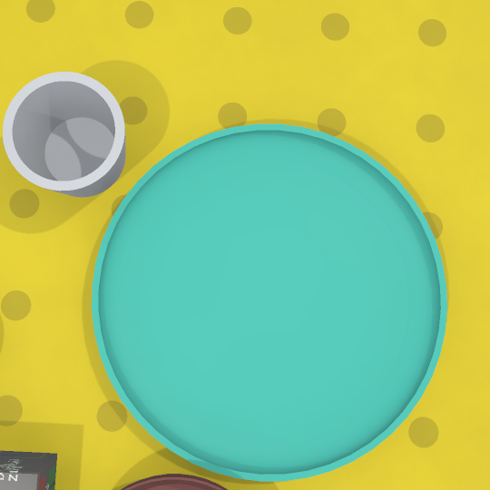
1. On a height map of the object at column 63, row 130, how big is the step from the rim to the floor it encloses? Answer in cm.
5 cm.
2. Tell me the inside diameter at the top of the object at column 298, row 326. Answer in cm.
19 cm.
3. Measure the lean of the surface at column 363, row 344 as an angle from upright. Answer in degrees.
90°.
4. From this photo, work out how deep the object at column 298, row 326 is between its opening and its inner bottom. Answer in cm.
1 cm.
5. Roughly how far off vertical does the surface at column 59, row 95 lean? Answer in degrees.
6°.
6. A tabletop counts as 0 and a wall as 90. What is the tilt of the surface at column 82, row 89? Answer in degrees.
84°.
